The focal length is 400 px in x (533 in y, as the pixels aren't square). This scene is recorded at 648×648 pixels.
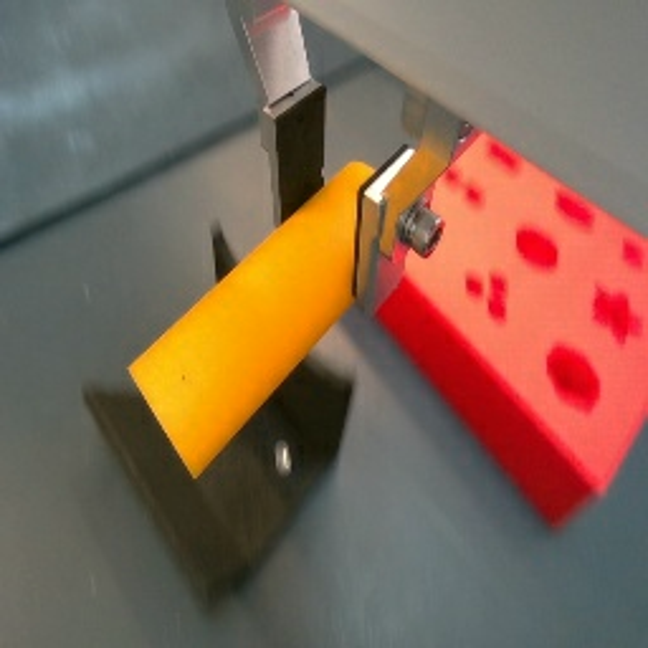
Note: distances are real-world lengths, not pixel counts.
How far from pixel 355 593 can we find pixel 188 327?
169 millimetres

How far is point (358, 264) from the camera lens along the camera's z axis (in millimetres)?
123

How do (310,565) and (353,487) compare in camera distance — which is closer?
(310,565)

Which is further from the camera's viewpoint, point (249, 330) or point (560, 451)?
point (560, 451)

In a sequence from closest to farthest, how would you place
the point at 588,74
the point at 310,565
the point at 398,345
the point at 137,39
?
the point at 588,74
the point at 310,565
the point at 398,345
the point at 137,39

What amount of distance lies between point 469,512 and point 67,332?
302 mm

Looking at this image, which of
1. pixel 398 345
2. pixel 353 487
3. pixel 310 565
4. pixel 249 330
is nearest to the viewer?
pixel 249 330

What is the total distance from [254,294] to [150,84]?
0.350 metres

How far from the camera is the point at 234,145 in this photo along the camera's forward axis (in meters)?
0.432

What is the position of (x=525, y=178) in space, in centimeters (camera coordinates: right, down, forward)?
(19.7, -10.3, 37.0)

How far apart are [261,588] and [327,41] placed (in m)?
0.498

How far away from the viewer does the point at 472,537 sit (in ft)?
0.820

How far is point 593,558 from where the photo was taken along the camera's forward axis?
251 millimetres

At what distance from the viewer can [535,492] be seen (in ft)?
0.848

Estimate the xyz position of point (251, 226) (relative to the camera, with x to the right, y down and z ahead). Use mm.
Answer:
(-61, -69, 372)

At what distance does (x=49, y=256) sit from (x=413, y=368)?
0.308 metres

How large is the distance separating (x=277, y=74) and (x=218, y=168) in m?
0.305

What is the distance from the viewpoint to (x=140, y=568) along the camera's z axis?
8.74 inches

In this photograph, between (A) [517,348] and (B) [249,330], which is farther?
(A) [517,348]

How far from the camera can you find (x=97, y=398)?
232 mm

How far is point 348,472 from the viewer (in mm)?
263

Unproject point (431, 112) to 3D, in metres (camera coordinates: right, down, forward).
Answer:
(0.026, -0.036, 0.090)

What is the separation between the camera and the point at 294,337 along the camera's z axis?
13.0cm
